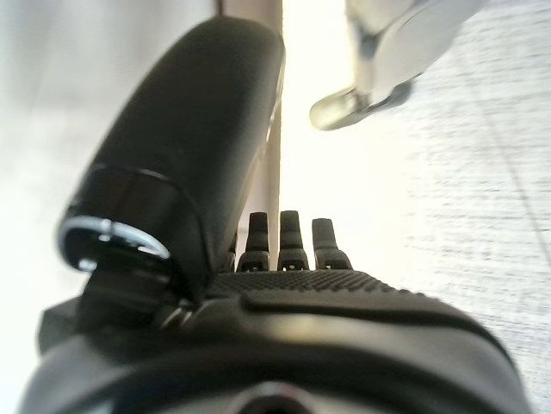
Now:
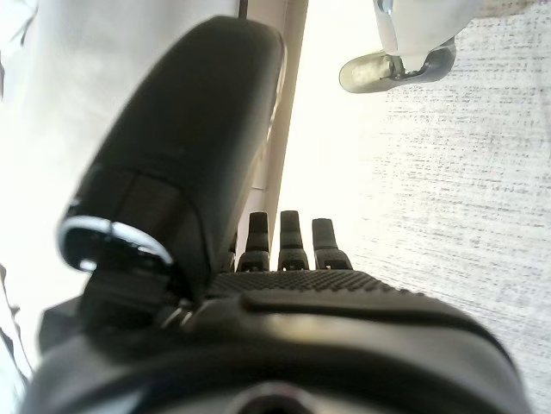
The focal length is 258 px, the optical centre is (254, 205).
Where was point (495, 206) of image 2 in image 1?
[499, 215]
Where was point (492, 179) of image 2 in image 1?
[491, 189]
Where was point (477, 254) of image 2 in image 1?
[490, 266]
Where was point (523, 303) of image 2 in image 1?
[544, 310]
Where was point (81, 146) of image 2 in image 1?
[49, 214]
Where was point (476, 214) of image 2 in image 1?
[482, 225]
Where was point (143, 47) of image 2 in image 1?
[117, 96]
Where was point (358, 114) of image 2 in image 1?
[345, 138]
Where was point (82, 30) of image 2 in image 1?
[41, 82]
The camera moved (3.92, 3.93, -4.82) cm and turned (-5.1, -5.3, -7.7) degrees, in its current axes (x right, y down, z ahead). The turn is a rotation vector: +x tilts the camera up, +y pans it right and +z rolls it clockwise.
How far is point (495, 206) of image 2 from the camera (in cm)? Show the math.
Match in image 1: (499, 215)
Lens distortion: small
With the camera's turn undone = (499, 215) rotated by (5.1, 5.3, 7.7) degrees = (545, 229)
Parallax in x = 545 - 495 = 50 px
Pixels from centre = 545 - 254 = 291 px
Depth = (focal length × move right - pixels from centre × move ahead) / parallax = (258 × 3.92 - 291 × (-4.82)) / 50 = (1011.36 - (-1402.62)) / 50 = 2413.98 / 50 = 48.3 cm
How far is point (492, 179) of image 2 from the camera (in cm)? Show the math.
Match in image 1: (491, 189)
Lens distortion: small
With the camera's turn undone = (491, 189) rotated by (5.1, 5.3, 7.7) degrees = (542, 200)
Parallax in x = 542 - 492 = 50 px
Pixels from centre = 542 - 254 = 288 px
Depth = (focal length × move right - pixels from centre × move ahead) / parallax = (258 × 3.92 - 288 × (-4.82)) / 50 = (1011.36 - (-1388.16)) / 50 = 2399.52 / 50 = 48.0 cm
